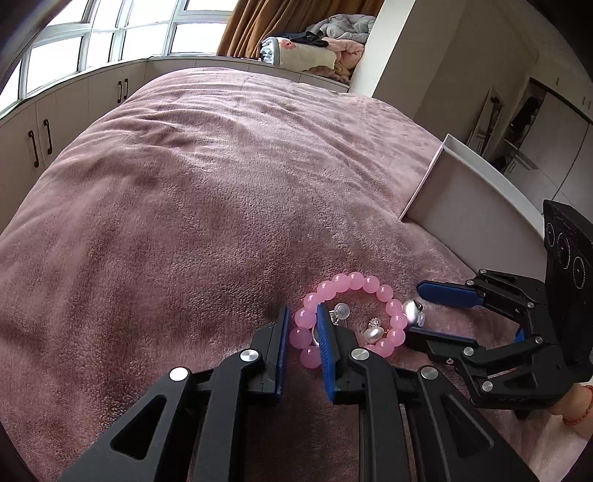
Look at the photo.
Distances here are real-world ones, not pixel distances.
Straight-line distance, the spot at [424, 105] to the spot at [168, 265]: 186.9 cm.
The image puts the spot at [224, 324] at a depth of 9.9 cm.
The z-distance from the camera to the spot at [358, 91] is 121.6 cm.
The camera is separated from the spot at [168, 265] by 10.4 cm.
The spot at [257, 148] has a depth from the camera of 20.5 cm.
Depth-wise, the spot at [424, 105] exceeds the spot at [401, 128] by 75.0 cm.
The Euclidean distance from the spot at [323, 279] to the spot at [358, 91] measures 160.8 cm.
